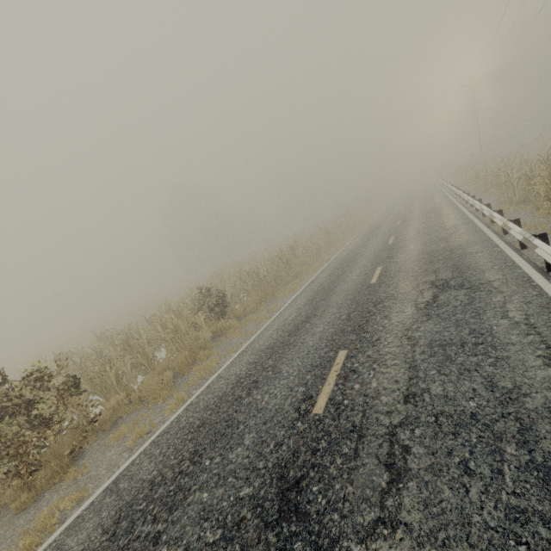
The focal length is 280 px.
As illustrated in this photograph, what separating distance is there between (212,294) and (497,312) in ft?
35.5

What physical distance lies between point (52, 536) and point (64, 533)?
25 centimetres

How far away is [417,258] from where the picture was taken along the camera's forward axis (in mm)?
9766

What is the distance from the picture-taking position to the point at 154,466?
184 inches

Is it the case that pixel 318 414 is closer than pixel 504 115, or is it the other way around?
pixel 318 414

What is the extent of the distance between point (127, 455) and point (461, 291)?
8.02 meters

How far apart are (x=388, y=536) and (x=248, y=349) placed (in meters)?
5.98

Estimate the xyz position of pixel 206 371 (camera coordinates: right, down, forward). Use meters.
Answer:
(-2.09, 2.90, 8.32)

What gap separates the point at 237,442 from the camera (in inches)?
170

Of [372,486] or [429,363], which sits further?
[429,363]

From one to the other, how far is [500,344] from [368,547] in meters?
3.42

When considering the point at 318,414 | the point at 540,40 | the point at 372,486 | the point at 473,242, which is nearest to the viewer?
the point at 372,486

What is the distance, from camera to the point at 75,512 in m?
4.47

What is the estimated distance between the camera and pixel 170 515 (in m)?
3.53

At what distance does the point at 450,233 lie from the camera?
1144 cm

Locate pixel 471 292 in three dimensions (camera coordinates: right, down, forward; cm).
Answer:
(431, 37, 606)

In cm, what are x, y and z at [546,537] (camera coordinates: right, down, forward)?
(203, 196, 206)

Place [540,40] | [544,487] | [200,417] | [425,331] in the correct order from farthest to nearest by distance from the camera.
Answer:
[540,40] > [200,417] > [425,331] > [544,487]

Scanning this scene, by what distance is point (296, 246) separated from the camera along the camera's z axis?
20047mm

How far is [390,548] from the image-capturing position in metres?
2.33

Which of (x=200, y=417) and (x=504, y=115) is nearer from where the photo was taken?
(x=200, y=417)
